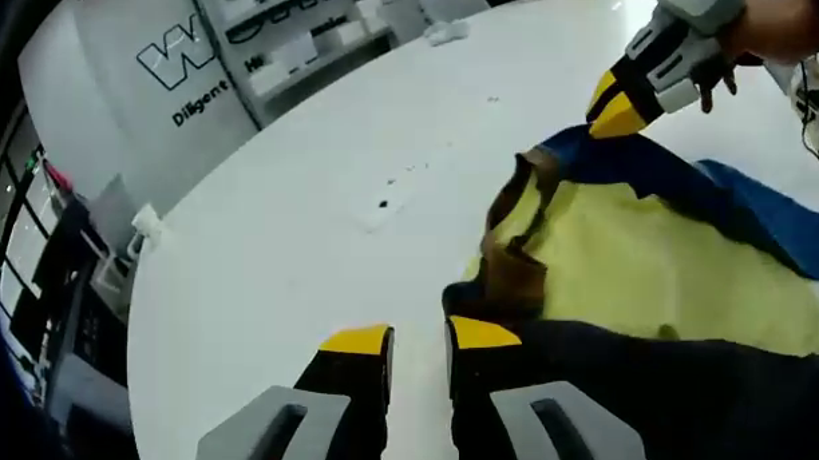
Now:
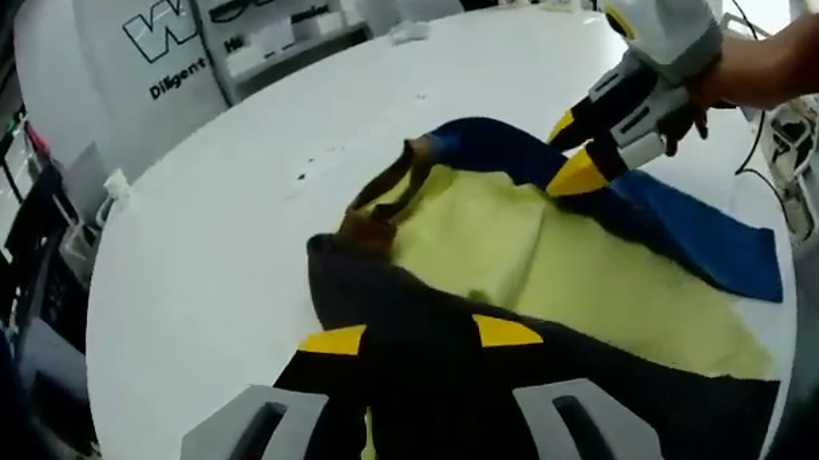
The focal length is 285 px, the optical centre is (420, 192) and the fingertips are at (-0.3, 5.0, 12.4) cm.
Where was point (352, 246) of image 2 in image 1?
[508, 297]
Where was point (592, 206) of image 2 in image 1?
[705, 210]
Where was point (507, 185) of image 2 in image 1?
[632, 197]
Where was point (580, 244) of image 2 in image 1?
[709, 253]
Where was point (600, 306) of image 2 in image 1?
[740, 315]
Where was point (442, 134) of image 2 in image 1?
[556, 145]
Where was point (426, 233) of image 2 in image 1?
[564, 262]
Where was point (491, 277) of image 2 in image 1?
[668, 307]
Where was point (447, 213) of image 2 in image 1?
[581, 236]
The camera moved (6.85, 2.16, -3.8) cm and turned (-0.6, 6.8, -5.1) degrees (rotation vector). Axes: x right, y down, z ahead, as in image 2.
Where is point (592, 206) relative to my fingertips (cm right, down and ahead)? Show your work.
In image 1: (705, 210)
Lens distortion: too large to triangulate
Depth ~ 19.9 cm
Right of the camera ~ 13.9 cm
Down from the camera ~ 1.2 cm
From the fingertips = (right, down, depth) - fingertips = (13.9, 1.2, 19.9) - (-0.3, 5.0, 12.4) = (14.2, -3.8, 7.5) cm
Between the fingers? no
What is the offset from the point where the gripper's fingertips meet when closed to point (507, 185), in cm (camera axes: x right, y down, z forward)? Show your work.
In image 1: (632, 197)
Lens distortion: too large to triangulate
Depth ~ 24.1 cm
Right of the camera ~ 7.7 cm
Down from the camera ~ -0.6 cm
From the fingertips = (right, down, depth) - fingertips = (7.7, -0.6, 24.1) - (-0.3, 5.0, 12.4) = (8.0, -5.6, 11.7) cm
Between the fingers? no
